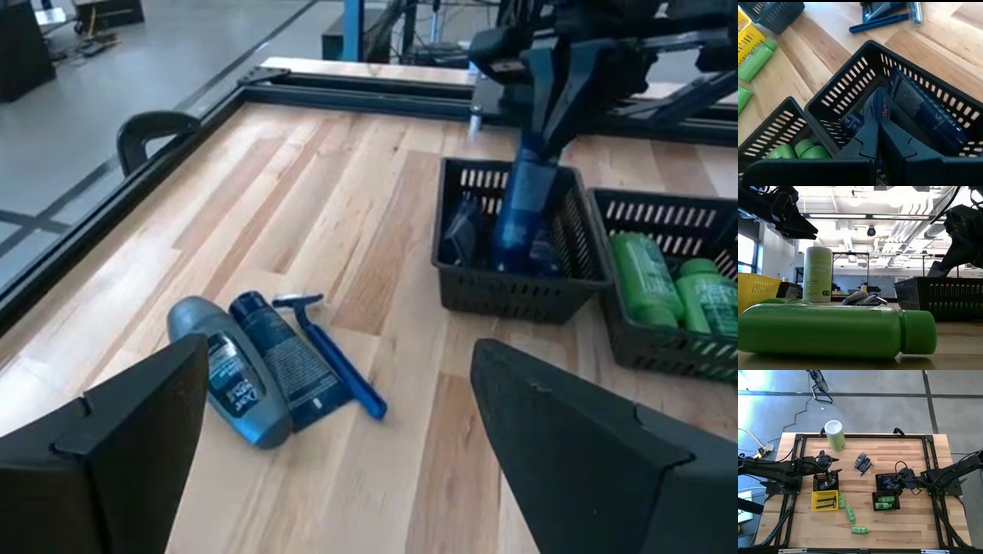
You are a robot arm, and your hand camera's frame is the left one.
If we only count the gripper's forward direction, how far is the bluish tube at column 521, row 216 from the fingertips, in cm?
About 25.6 cm, forward only.
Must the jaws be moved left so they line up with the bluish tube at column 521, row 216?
no
